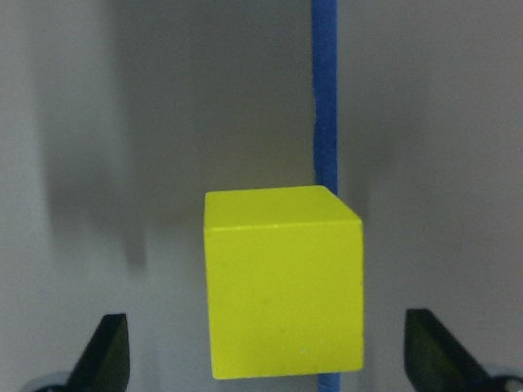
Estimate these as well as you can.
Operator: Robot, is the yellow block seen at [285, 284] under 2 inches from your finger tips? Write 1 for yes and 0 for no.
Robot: 1
